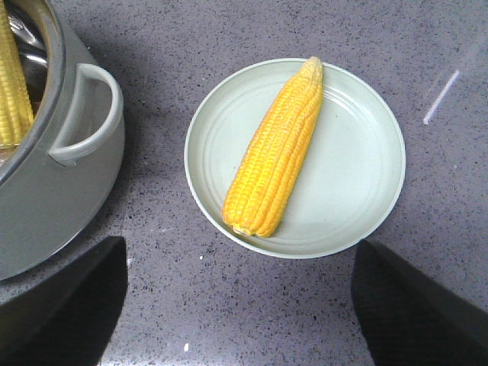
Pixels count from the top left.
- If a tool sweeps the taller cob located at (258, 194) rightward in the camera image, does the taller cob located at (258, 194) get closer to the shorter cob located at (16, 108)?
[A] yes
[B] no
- [B] no
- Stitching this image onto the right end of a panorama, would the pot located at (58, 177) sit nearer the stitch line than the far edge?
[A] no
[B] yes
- [B] yes
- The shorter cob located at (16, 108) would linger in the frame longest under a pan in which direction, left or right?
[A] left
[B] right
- [A] left
